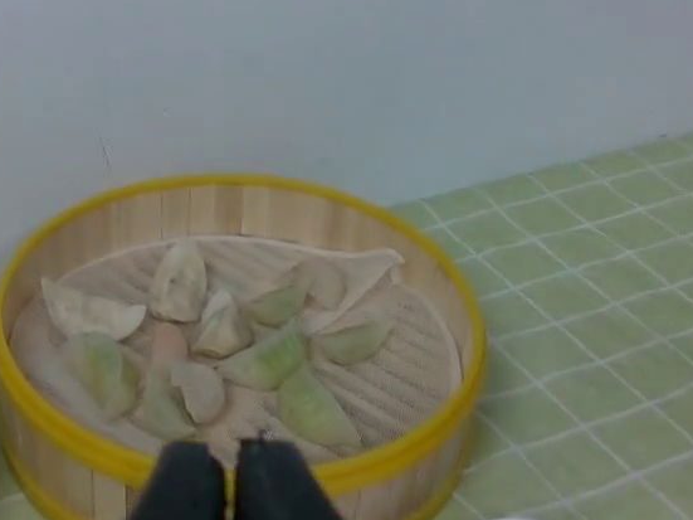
farther from camera (the spot at pixel (115, 355) vs the spot at pixel (193, 487))	The spot at pixel (115, 355)
farther from camera (the spot at pixel (401, 25) vs the spot at pixel (442, 455))	The spot at pixel (401, 25)
the spot at pixel (259, 47) depth estimate	68.1 cm
distance between the spot at pixel (401, 25) and the spot at pixel (128, 141)	19.3 cm
